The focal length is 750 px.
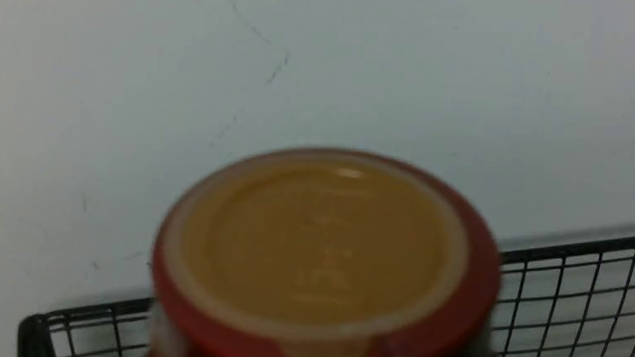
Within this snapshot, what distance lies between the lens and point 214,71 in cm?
19.3

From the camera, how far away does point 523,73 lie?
222mm

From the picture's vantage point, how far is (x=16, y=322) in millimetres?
233

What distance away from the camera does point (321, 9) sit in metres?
0.192

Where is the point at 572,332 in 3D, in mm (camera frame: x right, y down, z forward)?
(105, 63, 313)

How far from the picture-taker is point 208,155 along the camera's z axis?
210 mm

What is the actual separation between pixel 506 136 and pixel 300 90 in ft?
0.235

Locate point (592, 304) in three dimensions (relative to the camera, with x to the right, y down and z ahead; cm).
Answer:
(10.9, 5.0, 30.4)

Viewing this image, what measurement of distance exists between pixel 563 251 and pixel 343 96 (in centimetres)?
11.6

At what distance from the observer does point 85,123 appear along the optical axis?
0.634 ft

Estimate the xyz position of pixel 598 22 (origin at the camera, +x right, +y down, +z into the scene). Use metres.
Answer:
(0.081, -0.045, 0.218)

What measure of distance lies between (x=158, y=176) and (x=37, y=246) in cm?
4.2

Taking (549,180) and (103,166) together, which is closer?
(103,166)

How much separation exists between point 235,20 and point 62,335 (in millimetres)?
124

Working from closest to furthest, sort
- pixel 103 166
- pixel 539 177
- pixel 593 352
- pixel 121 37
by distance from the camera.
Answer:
pixel 121 37 < pixel 103 166 < pixel 539 177 < pixel 593 352

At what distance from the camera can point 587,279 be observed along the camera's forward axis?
29.2cm

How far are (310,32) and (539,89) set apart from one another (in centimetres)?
7.7

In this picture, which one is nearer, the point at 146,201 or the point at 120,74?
the point at 120,74

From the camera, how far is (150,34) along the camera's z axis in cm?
18.3

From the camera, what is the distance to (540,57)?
0.220m

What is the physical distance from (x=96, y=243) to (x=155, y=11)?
0.252 feet

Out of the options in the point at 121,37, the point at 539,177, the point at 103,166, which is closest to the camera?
the point at 121,37

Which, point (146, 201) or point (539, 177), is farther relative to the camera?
point (539, 177)
